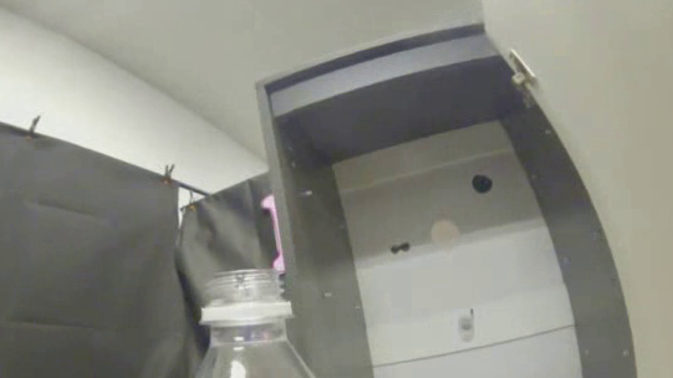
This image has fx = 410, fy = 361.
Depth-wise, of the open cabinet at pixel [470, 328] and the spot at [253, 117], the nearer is the open cabinet at pixel [470, 328].
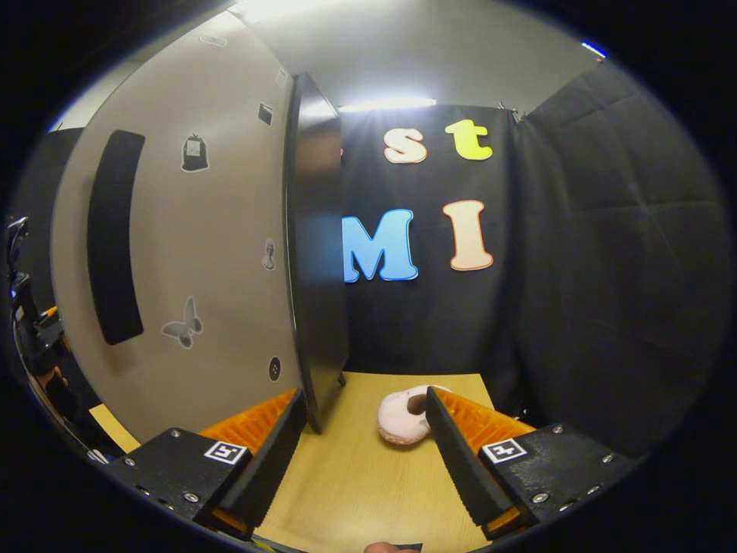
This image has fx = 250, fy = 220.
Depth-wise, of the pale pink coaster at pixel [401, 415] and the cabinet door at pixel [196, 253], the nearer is the cabinet door.
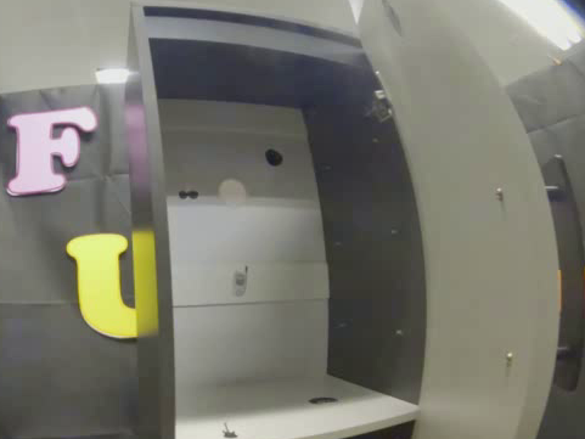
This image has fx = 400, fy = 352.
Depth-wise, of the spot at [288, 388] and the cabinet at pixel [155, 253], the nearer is the cabinet at pixel [155, 253].
